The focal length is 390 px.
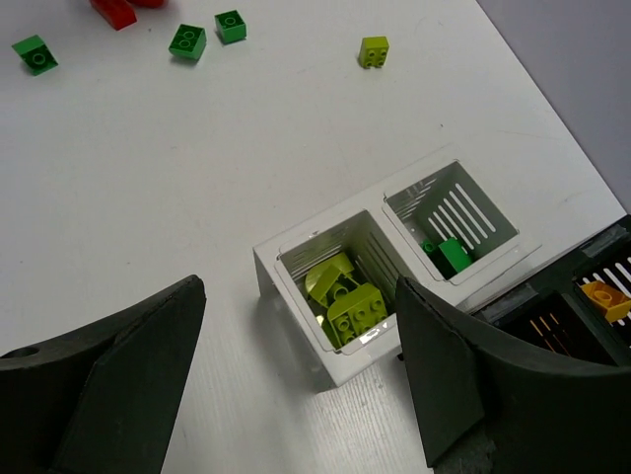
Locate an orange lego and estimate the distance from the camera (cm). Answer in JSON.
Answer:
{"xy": [603, 297], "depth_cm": 33.1}

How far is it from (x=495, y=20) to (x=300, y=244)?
1.770 feet

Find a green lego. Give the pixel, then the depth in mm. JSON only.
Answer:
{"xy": [449, 253], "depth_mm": 340}

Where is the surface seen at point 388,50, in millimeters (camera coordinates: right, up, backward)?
(103, 269, -539)

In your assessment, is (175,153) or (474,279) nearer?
(474,279)

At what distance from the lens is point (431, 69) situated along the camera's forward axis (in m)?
0.531

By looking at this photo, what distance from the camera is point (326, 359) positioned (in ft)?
0.790

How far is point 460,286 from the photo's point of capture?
267 millimetres

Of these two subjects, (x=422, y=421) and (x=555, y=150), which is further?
(x=555, y=150)

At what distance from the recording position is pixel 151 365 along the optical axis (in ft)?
0.336

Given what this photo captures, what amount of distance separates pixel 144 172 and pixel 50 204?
100 mm

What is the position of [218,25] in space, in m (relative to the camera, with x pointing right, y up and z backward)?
(-0.129, 0.288, -0.507)

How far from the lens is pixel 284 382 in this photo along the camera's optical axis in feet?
1.163

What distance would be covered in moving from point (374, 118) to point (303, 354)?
300mm

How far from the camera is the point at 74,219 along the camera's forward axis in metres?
0.400

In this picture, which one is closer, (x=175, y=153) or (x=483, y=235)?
(x=483, y=235)

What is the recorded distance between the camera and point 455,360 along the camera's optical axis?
88 mm

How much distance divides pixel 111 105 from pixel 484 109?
0.473 metres

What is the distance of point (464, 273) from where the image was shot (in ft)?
0.888
